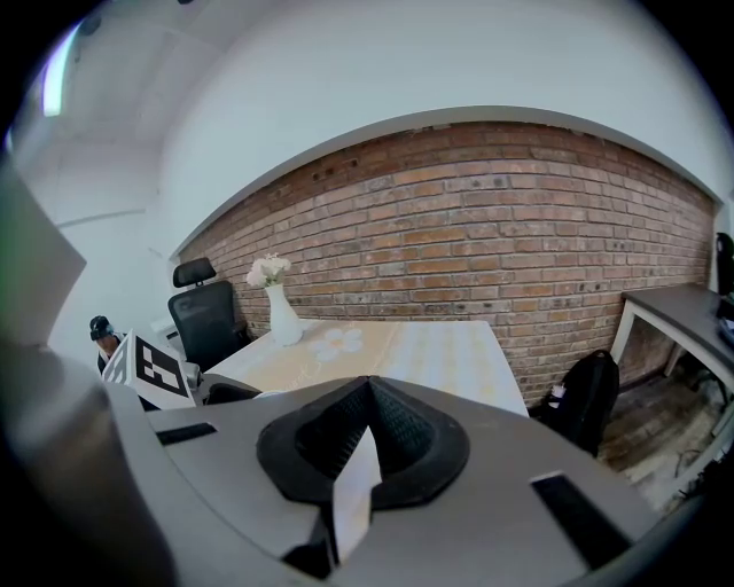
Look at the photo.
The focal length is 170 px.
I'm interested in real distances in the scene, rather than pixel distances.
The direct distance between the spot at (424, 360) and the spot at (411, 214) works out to fifty-two centimetres.
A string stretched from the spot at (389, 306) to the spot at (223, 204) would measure one hundred eleven centimetres.
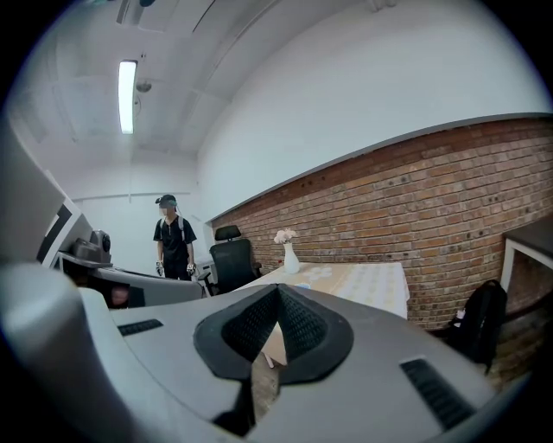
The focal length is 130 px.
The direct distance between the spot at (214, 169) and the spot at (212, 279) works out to one hundred eighty-two centimetres.
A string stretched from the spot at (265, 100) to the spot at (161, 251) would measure two hundred twenty-seven centimetres.
